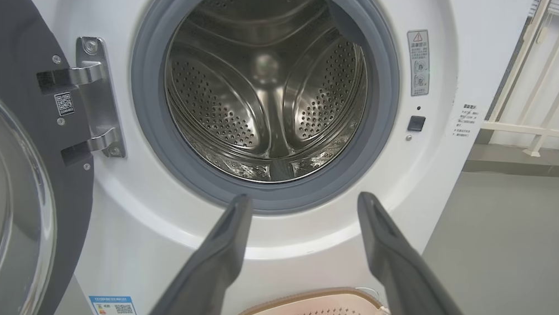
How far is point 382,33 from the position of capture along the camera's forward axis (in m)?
0.34

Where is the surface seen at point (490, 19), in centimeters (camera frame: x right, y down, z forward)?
(25.5, -16.9, 31.4)

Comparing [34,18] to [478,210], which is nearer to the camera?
[34,18]

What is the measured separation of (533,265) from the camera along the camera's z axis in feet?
3.15

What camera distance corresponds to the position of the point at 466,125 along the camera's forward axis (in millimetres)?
376

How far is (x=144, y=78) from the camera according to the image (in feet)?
1.13

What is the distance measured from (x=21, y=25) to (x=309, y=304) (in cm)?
51.7

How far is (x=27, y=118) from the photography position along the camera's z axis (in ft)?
0.84

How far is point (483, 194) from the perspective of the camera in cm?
139.6

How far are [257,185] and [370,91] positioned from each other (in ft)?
0.74

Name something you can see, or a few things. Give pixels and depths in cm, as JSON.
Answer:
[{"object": "metal hinge", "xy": [96, 96], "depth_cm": 34.4}]

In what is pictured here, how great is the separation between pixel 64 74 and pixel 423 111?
1.424 feet

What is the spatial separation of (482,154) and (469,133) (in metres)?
1.35

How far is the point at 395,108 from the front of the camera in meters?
0.38

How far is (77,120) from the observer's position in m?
0.30

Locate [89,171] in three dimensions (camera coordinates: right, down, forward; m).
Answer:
(-0.219, 0.017, 0.330)

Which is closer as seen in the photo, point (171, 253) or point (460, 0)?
point (460, 0)

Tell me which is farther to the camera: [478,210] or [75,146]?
[478,210]
